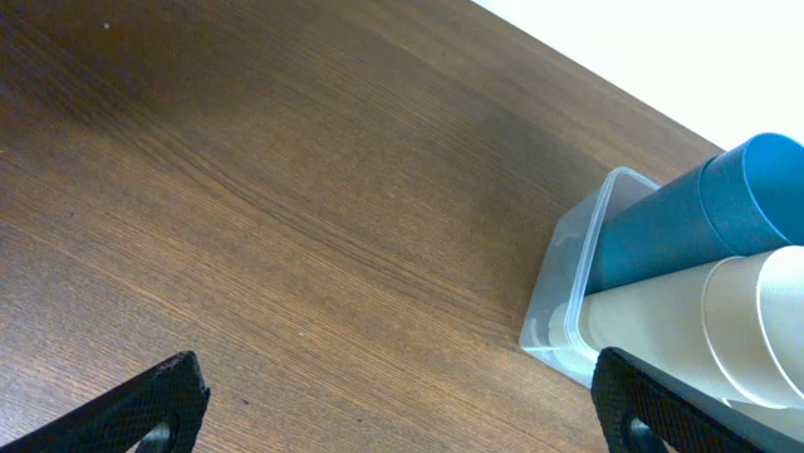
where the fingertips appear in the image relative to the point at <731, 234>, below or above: below
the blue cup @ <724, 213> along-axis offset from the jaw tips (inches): 6.8
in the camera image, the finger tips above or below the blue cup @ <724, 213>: below
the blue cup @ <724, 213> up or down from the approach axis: down
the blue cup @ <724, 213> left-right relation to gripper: right
